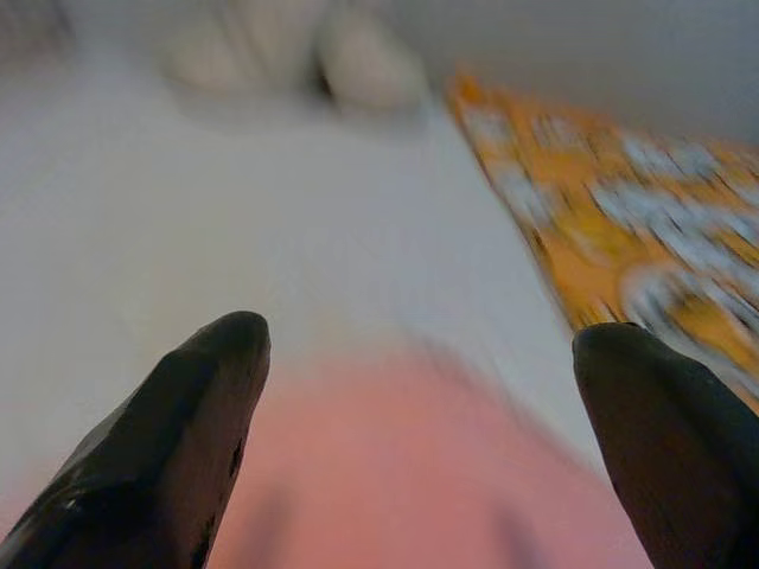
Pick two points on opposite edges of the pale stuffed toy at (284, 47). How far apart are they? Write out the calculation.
Real span ≈ 50.3 cm
Endpoints: (174, 35), (419, 62)
Span in pixels = √((419 − 174)² + (62 − 35)²) = 246 px
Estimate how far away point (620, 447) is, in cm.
8.5
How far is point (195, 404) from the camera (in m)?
0.066
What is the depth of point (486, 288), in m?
0.535
